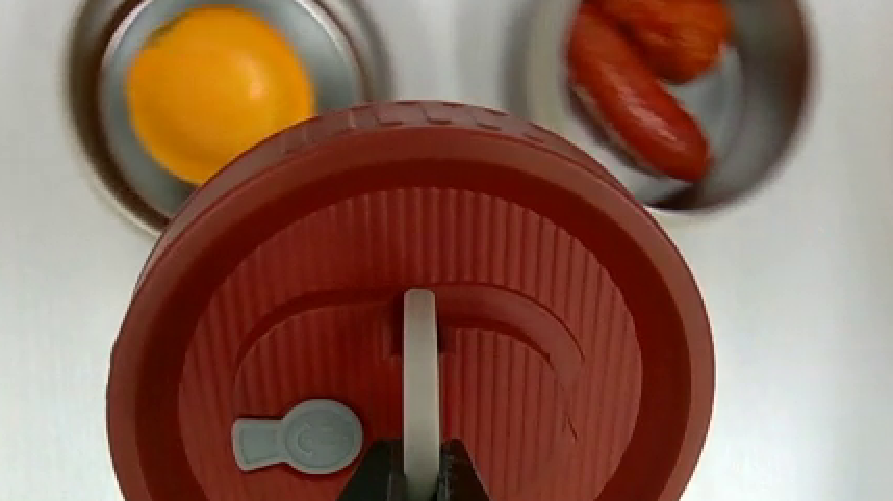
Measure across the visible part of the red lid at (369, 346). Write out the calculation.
Real size ≈ 10.8 cm
Edge pixels: (115, 352), (708, 339)
Apparent size = √((708 - 115)² + (352 - 339)²) = 593 px
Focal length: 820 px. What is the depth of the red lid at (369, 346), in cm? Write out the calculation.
Distance = focal length · real size / apparent size = 820 · 10.8 / 593 = 14.9 cm
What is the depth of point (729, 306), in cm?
38.2
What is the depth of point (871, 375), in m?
0.406
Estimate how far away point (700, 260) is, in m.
0.375
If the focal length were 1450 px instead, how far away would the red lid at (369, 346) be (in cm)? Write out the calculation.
Distance = focal length · real size / apparent size = 1450 · 10.8 / 593 = 26.4 cm
